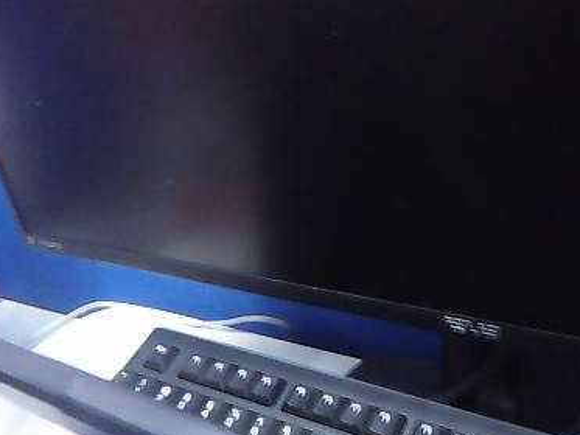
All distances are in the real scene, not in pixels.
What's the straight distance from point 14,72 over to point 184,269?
140 millimetres.
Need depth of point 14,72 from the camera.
406 millimetres.
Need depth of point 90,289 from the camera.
748 millimetres.
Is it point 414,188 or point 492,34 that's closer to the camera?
Point 492,34.
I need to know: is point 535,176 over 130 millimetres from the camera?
Yes.
